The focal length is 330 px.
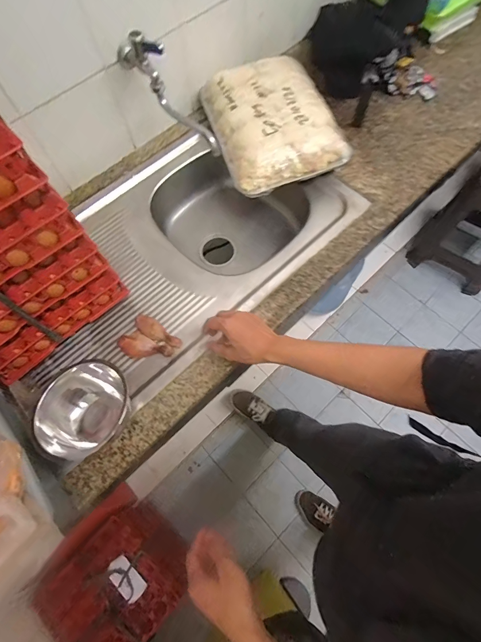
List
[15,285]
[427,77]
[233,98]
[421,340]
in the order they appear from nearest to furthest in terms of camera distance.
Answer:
[15,285]
[233,98]
[427,77]
[421,340]

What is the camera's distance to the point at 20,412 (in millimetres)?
650

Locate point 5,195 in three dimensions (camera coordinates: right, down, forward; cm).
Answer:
(-28.3, -15.1, 40.2)

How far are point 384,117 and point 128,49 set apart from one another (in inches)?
25.77

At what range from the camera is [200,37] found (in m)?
0.820

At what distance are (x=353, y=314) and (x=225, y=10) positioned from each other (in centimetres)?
125.1

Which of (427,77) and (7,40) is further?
(427,77)

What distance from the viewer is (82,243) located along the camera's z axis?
55.7 centimetres

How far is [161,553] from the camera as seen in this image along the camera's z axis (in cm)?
100.0

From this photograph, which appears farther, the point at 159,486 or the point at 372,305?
the point at 372,305

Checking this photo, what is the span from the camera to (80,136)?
775mm

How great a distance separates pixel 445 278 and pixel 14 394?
179.2 centimetres

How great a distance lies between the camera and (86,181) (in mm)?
854

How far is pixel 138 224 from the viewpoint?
2.654 feet

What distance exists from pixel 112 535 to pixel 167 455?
1.385 feet

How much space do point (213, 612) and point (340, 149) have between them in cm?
89.5

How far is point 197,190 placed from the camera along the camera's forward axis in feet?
3.054

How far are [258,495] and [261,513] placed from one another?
2.42 inches

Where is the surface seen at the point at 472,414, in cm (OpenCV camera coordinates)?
(24.8, 9.9, 35.6)

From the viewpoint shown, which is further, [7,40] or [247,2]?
[247,2]

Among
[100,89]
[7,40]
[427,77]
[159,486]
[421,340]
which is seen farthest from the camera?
[421,340]

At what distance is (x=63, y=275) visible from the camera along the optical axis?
1.857 ft

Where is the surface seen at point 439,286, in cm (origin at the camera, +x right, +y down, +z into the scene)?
(98.2, -17.1, 164.5)
